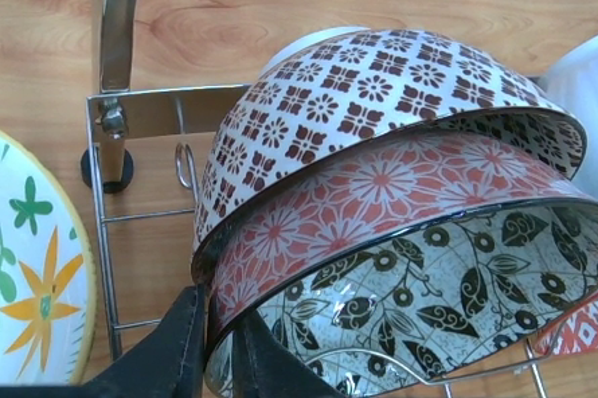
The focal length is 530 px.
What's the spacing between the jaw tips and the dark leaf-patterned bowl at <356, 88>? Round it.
Roughly 0.07 metres.
